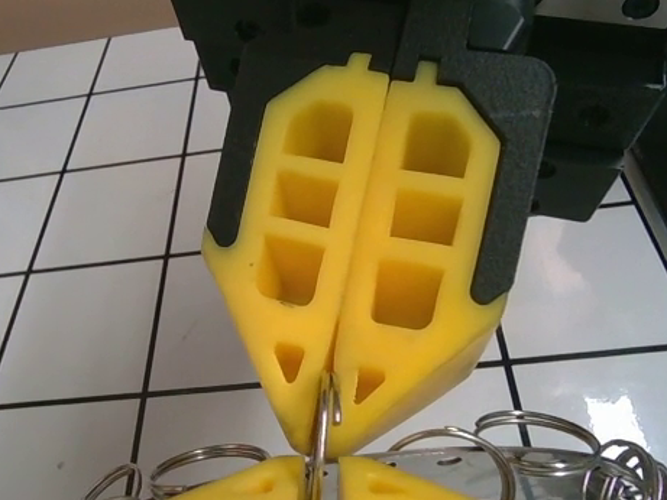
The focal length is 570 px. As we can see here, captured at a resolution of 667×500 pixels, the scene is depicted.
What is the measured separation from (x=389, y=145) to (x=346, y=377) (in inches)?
1.51

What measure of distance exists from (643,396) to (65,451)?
0.986ft

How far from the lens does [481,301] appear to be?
0.09m

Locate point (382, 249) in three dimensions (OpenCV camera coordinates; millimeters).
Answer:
(8, 0, 92)

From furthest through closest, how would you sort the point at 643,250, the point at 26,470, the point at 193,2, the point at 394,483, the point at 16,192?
the point at 16,192, the point at 643,250, the point at 26,470, the point at 193,2, the point at 394,483

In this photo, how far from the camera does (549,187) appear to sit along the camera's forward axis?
141 millimetres

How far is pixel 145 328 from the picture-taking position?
0.34m

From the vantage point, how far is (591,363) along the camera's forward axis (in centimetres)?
29.6

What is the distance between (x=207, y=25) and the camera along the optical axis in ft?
0.40

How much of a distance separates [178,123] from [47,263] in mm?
155

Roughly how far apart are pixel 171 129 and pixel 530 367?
32.7cm

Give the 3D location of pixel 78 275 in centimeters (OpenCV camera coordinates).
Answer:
(-17.1, 1.7, 37.8)

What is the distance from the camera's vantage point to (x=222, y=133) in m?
0.45

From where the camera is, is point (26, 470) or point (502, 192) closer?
point (502, 192)

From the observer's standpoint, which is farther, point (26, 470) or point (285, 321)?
point (26, 470)

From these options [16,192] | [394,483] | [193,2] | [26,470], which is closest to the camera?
[394,483]

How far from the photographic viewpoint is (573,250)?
0.34 m

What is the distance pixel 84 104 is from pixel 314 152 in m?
0.47

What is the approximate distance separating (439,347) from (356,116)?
40mm

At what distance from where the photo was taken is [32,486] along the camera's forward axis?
29.0 cm

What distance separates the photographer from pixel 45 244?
0.40m

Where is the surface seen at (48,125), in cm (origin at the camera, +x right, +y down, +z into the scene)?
(-24.7, -10.8, 49.0)

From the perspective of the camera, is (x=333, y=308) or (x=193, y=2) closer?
(x=333, y=308)
